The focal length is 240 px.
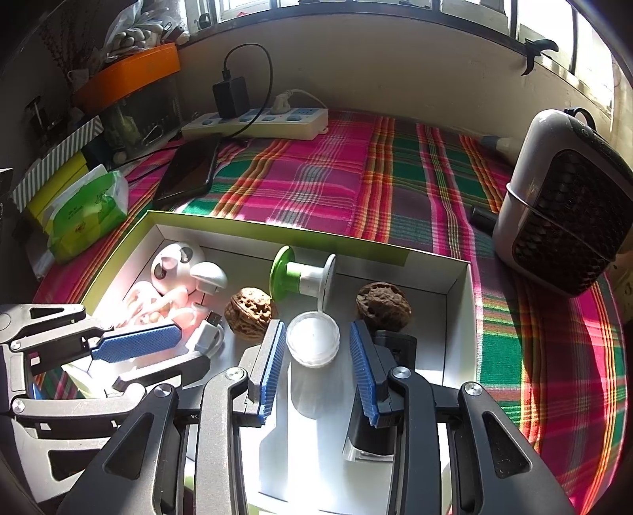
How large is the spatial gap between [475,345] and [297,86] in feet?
1.529

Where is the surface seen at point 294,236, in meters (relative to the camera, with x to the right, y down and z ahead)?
(-0.012, -0.017, 0.143)

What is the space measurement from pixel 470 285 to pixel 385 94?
37.6 centimetres

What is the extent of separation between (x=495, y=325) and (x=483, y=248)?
6.8 centimetres

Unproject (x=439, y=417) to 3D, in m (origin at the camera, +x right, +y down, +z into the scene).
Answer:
(0.042, 0.051, 0.063)

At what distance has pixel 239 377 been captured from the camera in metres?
0.076

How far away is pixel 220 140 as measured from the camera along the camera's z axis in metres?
0.303

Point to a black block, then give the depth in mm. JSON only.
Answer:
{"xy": [373, 437], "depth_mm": 84}

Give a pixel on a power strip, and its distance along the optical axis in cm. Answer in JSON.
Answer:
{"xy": [257, 121], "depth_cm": 29.8}

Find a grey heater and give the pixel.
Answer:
[566,206]

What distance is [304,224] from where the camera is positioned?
0.624 feet

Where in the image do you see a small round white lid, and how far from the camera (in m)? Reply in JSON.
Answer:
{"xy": [313, 337], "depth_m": 0.114}

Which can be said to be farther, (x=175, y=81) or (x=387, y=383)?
(x=175, y=81)

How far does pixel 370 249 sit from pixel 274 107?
0.296 metres

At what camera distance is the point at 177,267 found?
14.8cm

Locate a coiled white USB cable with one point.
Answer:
[206,337]

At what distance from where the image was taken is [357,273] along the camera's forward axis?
15.2cm

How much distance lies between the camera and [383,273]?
0.145 meters

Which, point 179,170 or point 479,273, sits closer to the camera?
point 479,273

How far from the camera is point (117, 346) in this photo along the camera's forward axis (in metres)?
0.093

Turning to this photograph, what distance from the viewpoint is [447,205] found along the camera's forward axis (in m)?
0.203

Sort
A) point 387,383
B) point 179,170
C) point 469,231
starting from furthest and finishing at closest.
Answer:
1. point 179,170
2. point 469,231
3. point 387,383
